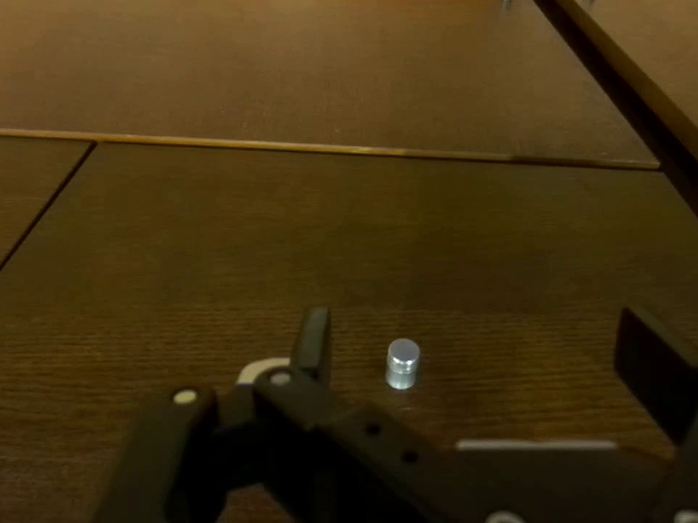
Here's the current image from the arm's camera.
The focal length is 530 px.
Prompt: Give the depth of point 130,421 relative to the camera. Measure in centimeters.
Response: 18.3cm

Prompt: please estimate depth for point 297,396
Measure in centimeters.
Response: 11.0cm

Prompt: Say the depth of point 354,187. Measure in centimeters.
Response: 29.6cm

Prompt: Which would the camera see as farther away: point 431,418 or point 311,378?
Response: Point 431,418

